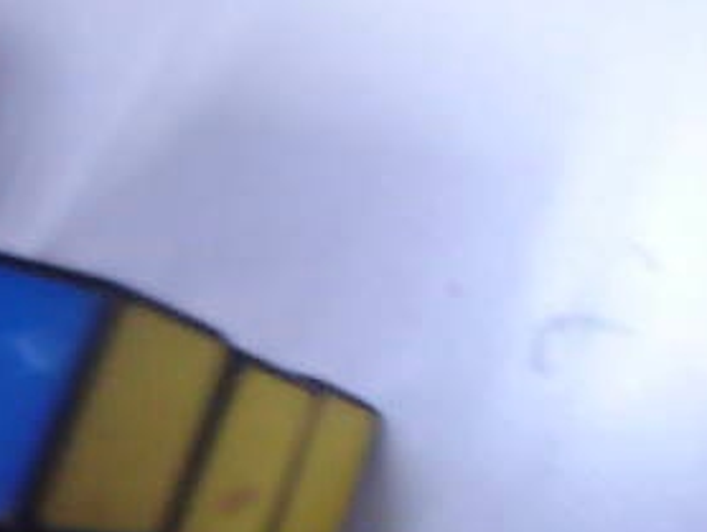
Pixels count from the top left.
The point at [601, 304] sits 135 millimetres from the camera.
From the camera's viewpoint, the farther of the point at [199, 166] and the point at [324, 444] is the point at [199, 166].
The estimated distance from the point at [47, 472] to the point at [680, 446] is 70 millimetres.
The distance between the lens and the point at [662, 378] is 130 millimetres.
The camera's distance to the point at [47, 472] comes out to 90 millimetres.
The camera sees the point at [680, 446] at a depth of 128 millimetres.
The Euclidean distance from the point at [324, 444] to the point at [568, 309] measures 33 millimetres.
The point at [568, 309] has a depth from the camera of 137 millimetres.
